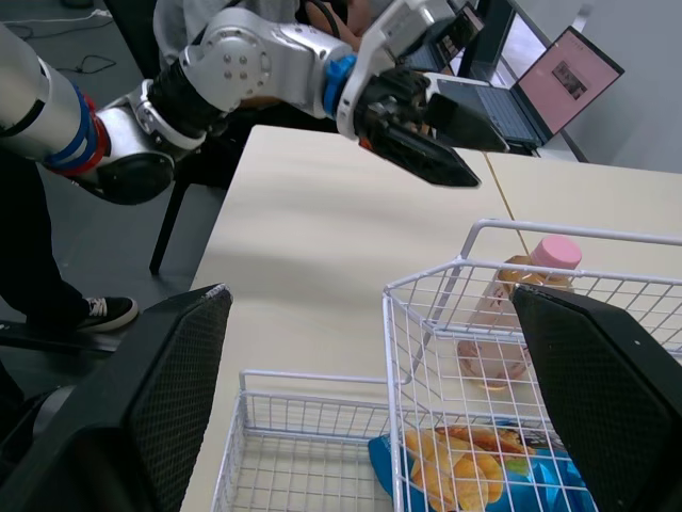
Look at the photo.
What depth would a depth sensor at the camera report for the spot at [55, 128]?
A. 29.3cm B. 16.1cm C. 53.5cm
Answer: A
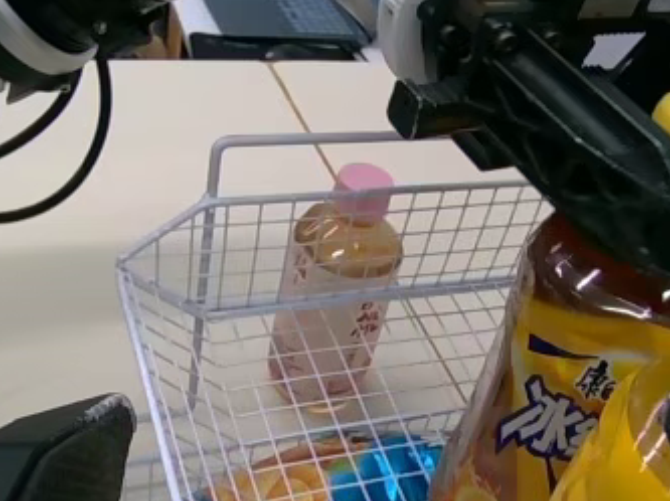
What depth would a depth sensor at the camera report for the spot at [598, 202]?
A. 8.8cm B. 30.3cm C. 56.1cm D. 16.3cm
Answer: D
